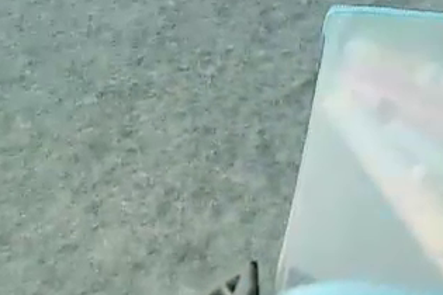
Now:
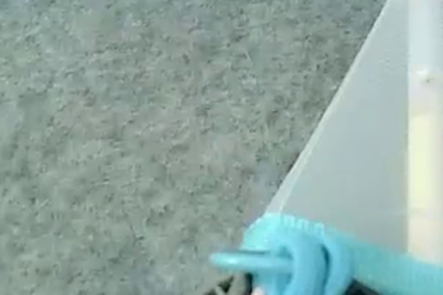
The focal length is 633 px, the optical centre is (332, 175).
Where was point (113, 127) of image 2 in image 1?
out of view
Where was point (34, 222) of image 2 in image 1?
out of view
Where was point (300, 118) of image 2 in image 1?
[190, 209]
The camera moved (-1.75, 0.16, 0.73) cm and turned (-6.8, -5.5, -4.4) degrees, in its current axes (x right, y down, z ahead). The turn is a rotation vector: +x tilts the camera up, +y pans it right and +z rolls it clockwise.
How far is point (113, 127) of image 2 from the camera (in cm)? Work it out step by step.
In image 1: out of view, so can't triangulate
Depth ≈ 24.2 cm
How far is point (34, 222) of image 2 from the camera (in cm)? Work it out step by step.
In image 1: out of view, so can't triangulate
Depth ≈ 22.5 cm
